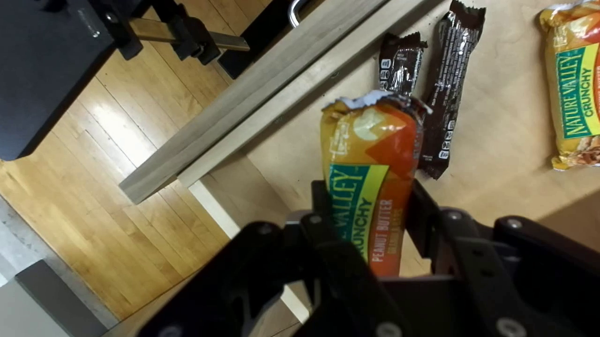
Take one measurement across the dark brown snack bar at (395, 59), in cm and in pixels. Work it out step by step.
True span ~ 3.3 cm
Endpoints: (379, 55), (420, 66)
Span in pixels = sqrt((420 - 379)**2 + (66 - 55)**2) = 42 px
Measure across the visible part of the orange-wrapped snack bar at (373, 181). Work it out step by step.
True span ~ 3.8 cm
Endpoints: (324, 172), (411, 189)
Span in pixels = sqrt((411 - 324)**2 + (189 - 172)**2) = 89 px
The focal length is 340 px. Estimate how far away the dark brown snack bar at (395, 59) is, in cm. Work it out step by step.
Depth = focal length * true span / span in pixels = 340 * 3.3 / 42 = 26.7 cm
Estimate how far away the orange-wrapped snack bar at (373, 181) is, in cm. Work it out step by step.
Depth = focal length * true span / span in pixels = 340 * 3.8 / 89 = 14.5 cm
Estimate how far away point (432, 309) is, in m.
0.08
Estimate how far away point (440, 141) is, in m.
0.28
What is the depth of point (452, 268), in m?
0.10
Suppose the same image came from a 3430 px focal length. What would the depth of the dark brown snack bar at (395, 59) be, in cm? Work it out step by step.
Depth = focal length * true span / span in pixels = 3430 * 3.3 / 42 = 269.5 cm
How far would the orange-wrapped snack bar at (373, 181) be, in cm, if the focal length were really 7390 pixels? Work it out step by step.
Depth = focal length * true span / span in pixels = 7390 * 3.8 / 89 = 315.5 cm
